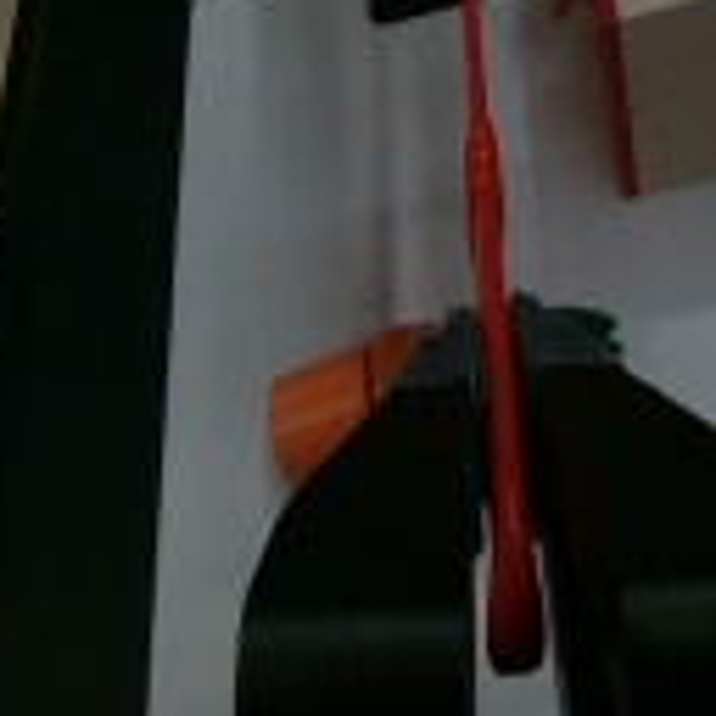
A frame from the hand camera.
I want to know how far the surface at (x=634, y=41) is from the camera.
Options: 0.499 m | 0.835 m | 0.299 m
0.299 m

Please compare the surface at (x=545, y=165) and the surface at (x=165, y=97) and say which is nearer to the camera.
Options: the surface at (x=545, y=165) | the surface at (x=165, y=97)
the surface at (x=545, y=165)

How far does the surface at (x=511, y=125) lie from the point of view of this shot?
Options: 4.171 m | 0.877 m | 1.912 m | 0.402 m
0.402 m

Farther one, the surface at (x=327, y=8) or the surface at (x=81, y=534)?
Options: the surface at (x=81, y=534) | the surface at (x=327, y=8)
the surface at (x=327, y=8)

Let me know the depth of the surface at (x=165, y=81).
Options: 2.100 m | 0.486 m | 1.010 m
0.486 m

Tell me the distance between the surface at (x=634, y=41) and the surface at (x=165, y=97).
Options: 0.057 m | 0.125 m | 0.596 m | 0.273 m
0.273 m

